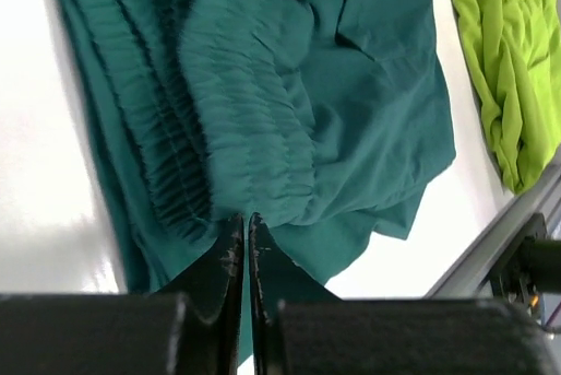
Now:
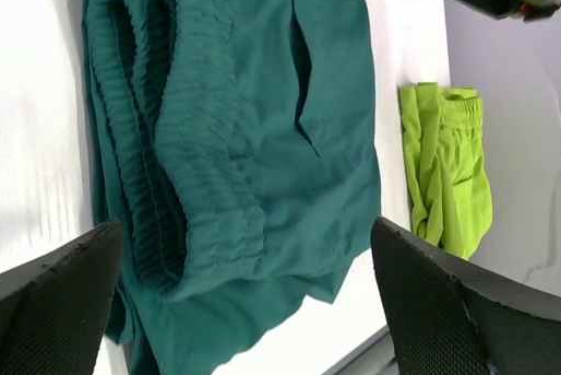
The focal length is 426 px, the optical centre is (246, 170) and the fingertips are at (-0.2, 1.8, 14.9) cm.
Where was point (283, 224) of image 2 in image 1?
[336, 155]
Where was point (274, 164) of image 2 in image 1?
[321, 82]
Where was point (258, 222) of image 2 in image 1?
[304, 151]
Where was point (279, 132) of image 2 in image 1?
[323, 43]
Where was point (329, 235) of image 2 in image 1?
[392, 157]
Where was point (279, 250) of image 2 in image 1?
[336, 186]
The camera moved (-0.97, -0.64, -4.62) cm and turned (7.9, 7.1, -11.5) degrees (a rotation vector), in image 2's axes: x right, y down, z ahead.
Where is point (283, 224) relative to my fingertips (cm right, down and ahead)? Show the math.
Same point in image 1: (336, 155)
Lens distortion: small
Corrected for the turn = (336, 155) rotated by (-7.9, -7.1, 11.5) degrees = (278, 226)
Parallax in x = 278 - 283 = -5 px, too small to triangulate
Depth by eye ≈ 24.3 cm
Right of the camera = (x - centre x) * depth / focal length = (283 - 246) * 24.3 / 426 = 2.1 cm
Down from the camera = (y - centre y) * depth / focal length = (224 - 170) * 24.3 / 426 = 3.1 cm
From the fingertips = (right, down, depth) - fingertips = (2.1, 3.1, 24.3) - (-0.2, 1.8, 14.9) = (2.3, 1.3, 9.4) cm
If I closed now, would that point be between the fingertips? no
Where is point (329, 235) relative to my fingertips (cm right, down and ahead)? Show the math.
Same point in image 1: (392, 157)
Lens distortion: small
Corrected for the turn = (392, 157) rotated by (-7.9, -7.1, 11.5) degrees = (330, 239)
Parallax in y = 239 - 235 = 4 px, too small to triangulate
Depth by eye ≈ 28.9 cm
Right of the camera = (x - centre x) * depth / focal length = (329 - 246) * 28.9 / 426 = 5.6 cm
Down from the camera = (y - centre y) * depth / focal length = (235 - 170) * 28.9 / 426 = 4.4 cm
From the fingertips = (right, down, depth) - fingertips = (5.6, 4.4, 28.9) - (-0.2, 1.8, 14.9) = (5.8, 2.6, 14.0) cm
If I closed now, would that point be between the fingertips? no
